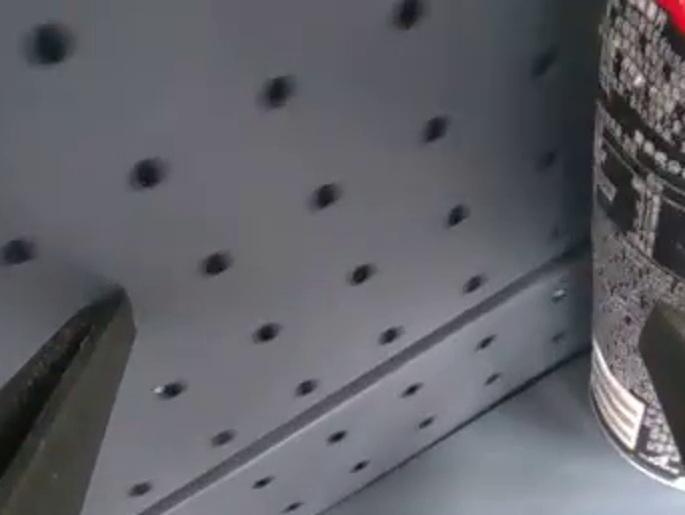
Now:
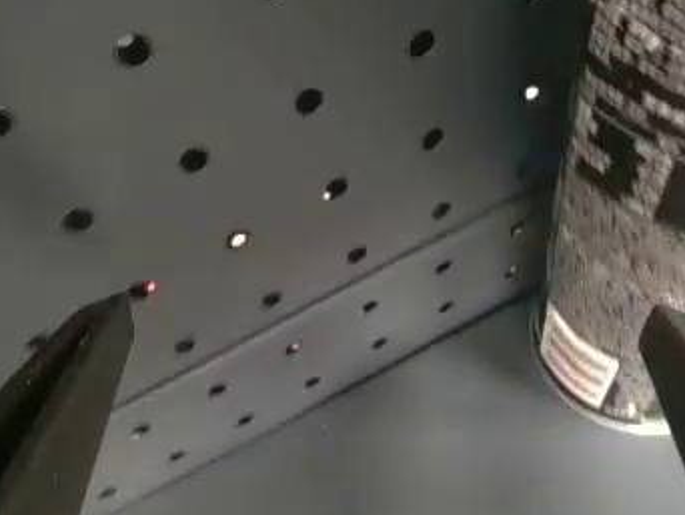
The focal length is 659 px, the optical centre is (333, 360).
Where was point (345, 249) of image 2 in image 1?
[378, 330]
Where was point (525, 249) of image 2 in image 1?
[571, 312]
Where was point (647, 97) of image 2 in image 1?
moved
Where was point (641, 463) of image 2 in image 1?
out of view
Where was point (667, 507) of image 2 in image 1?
out of view
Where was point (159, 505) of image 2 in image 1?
out of view
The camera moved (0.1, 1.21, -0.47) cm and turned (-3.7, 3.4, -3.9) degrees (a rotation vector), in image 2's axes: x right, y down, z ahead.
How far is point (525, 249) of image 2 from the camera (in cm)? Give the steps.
Same point in image 1: (571, 312)
Lens distortion: small
Corrected for the turn = (571, 312) rotated by (3.7, -3.4, 3.9) degrees = (533, 285)
Parallax in y = 285 - 249 = 36 px
Pixels from centre = 285 - 360 = -75 px
Depth = (focal length * move down - pixels from centre * move ahead) / parallax = (659 * 1.21 - (-75) * (-0.47)) / 36 = (797.39 - 35.25) / 36 = 762.14 / 36 = 21.2 cm
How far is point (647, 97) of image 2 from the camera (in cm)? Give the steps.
Same point in image 1: it moved, so can't triangulate
Depth by eye ≈ 10.0 cm
